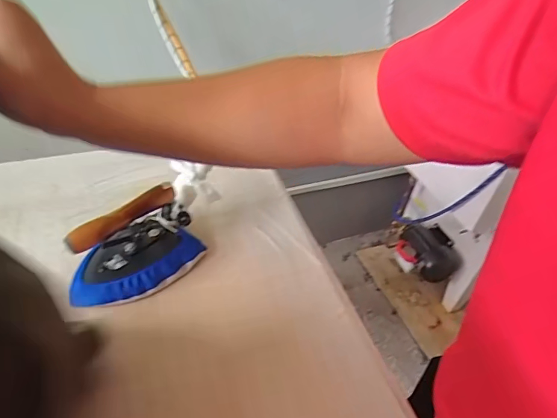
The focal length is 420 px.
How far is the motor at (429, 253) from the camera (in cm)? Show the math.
Edge pixels: (396, 258), (462, 258)
Actual span across the line of sight ≈ 24.5 cm
Apparent span = 462 - 396 = 66 px
Distance from the camera = focal length * actual span / apparent span = 420 * 24.5 / 66 = 155.9 cm
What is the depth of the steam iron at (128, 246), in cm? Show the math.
Edge pixels: (70, 284), (191, 220)
Actual span across the line of sight ≈ 19.7 cm
Apparent span = sqrt((191 - 70)^2 + (284 - 220)^2) = 137 px
Distance from the camera = focal length * actual span / apparent span = 420 * 19.7 / 137 = 60.4 cm
